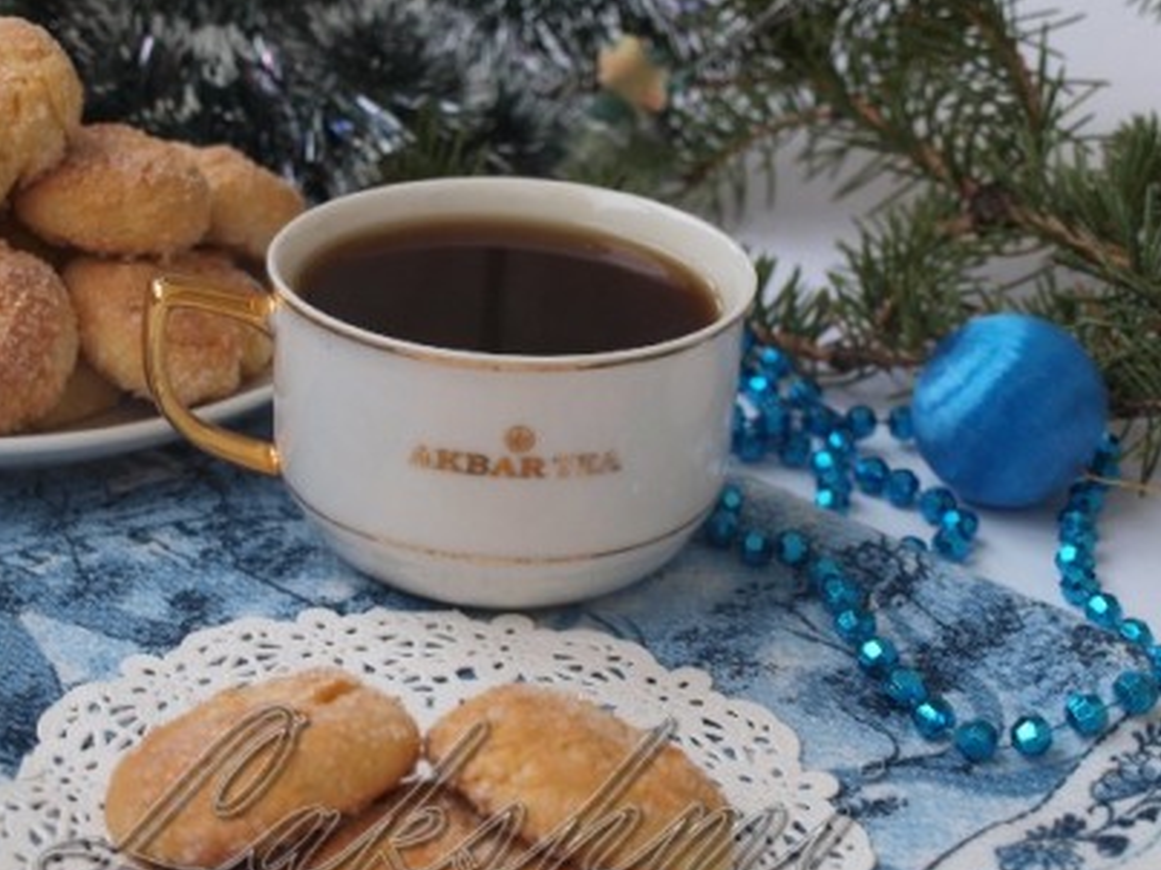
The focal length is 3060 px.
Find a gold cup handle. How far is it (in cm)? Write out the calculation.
Pixel: (162, 378)
Edges: (182, 277), (231, 462)
Size in pixels = √((231 - 182)² + (462 - 277)²) = 191 px
Real size ≈ 3.8 cm
Depth = focal length · real size / size in pixels = 3060 · 3.8 / 191 = 60.9 cm
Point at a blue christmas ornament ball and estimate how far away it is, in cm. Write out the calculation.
Pixel: (1009, 410)
Edges: (940, 476), (1076, 344)
Size in pixels = √((1076 - 940)² + (476 - 344)²) = 190 px
Real size ≈ 3.9 cm
Depth = focal length · real size / size in pixels = 3060 · 3.9 / 190 = 62.8 cm
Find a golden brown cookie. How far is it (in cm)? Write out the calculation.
Pixel: (306, 779)
Edges: (108, 822), (407, 715)
Size in pixels = √((407 - 108)² + (822 - 715)²) = 318 px
Real size ≈ 5.3 cm
Depth = focal length · real size / size in pixels = 3060 · 5.3 / 318 = 51.0 cm
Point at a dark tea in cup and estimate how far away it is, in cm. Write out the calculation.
Pixel: (508, 289)
Edges: (298, 277), (715, 301)
Size in pixels = √((715 - 298)² + (301 - 277)²) = 418 px
Real size ≈ 8.3 cm
Depth = focal length · real size / size in pixels = 3060 · 8.3 / 418 = 60.8 cm
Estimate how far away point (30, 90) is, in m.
0.623
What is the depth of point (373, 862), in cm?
50.1
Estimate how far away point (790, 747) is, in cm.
56.2
